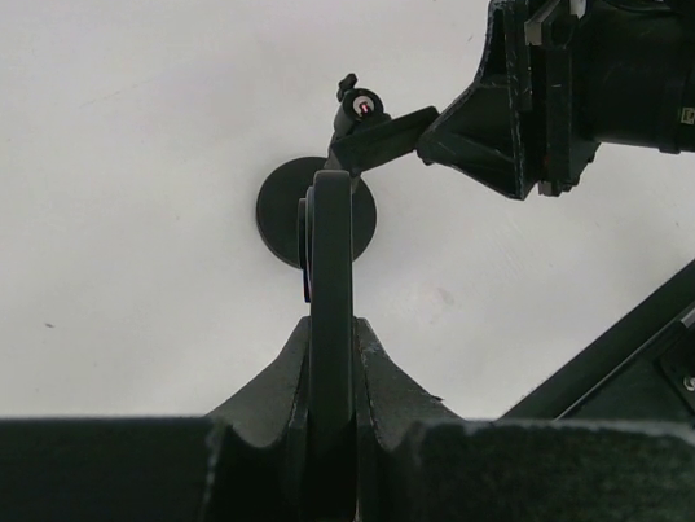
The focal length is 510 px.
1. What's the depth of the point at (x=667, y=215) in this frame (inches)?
Maybe 22 inches.
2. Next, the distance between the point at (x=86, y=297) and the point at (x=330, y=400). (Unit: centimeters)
About 39 centimeters, straight-line.
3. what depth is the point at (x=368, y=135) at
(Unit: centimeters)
Around 30 centimeters.
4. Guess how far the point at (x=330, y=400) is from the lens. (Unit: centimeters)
The point at (x=330, y=400) sits about 9 centimeters away.
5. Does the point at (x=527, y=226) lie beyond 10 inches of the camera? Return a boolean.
true
